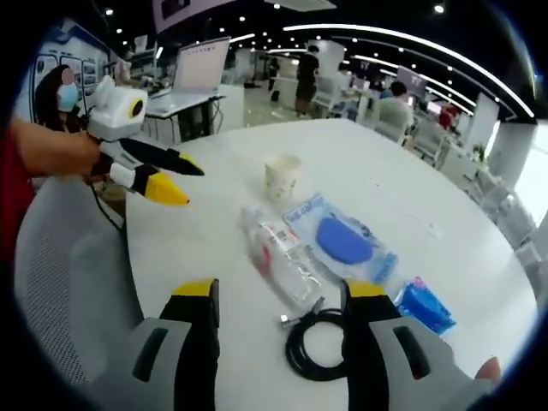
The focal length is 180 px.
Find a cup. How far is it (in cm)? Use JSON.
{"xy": [284, 175], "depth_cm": 31.8}
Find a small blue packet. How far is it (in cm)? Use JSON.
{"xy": [417, 301], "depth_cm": 18.5}
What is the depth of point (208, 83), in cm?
55.0
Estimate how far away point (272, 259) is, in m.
0.226
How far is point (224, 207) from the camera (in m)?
0.341
